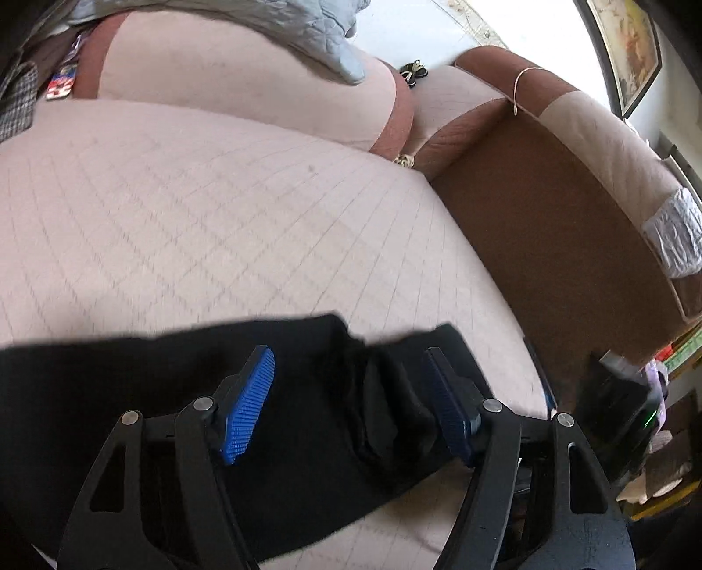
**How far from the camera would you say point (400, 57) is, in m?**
0.593 m.

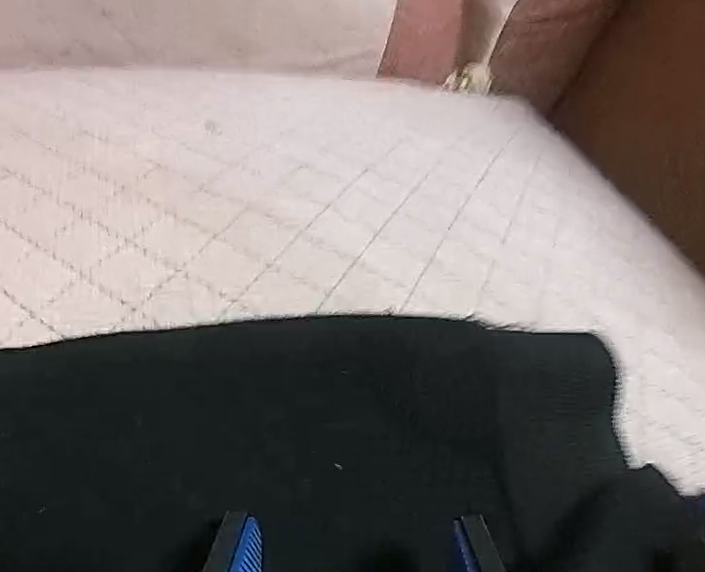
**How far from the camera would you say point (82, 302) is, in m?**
0.242 m.

